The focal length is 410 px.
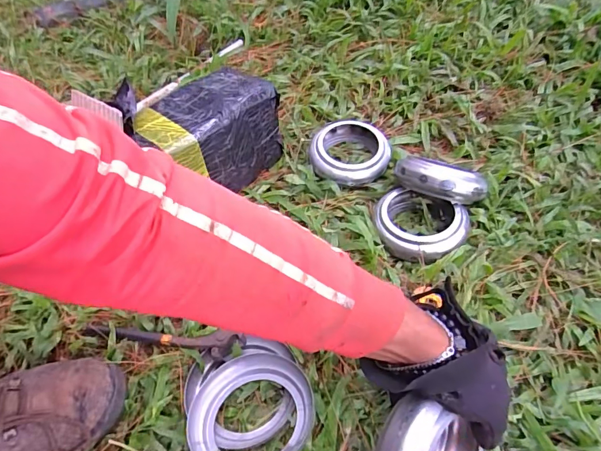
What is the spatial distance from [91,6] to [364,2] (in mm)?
723

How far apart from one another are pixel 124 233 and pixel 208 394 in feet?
1.036

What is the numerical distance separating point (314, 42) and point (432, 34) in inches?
10.13

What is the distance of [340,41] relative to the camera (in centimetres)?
90.8

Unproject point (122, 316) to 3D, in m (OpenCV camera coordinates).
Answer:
(-0.235, 0.121, 0.545)

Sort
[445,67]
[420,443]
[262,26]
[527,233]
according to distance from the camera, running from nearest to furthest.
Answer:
[420,443], [527,233], [445,67], [262,26]

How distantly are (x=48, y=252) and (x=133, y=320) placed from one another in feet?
1.267

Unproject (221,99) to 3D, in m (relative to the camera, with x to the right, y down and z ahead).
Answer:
(-0.116, -0.186, 0.610)

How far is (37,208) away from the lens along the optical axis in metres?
0.182

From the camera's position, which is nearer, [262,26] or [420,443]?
[420,443]

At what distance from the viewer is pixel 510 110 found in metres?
0.747

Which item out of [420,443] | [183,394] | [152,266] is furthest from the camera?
[183,394]

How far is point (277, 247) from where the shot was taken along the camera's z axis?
247 mm

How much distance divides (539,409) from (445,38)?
0.766m

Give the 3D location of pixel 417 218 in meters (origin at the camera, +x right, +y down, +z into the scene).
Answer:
(0.176, -0.011, 0.620)

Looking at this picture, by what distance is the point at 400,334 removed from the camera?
299 mm

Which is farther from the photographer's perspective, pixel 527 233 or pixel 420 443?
pixel 527 233

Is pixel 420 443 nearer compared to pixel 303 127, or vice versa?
pixel 420 443

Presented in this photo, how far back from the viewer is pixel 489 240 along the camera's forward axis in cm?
56.8

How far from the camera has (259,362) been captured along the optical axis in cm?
48.2

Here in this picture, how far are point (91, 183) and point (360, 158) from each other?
55.0cm

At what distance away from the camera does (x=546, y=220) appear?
1.912 ft

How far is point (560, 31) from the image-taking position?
82.1 cm
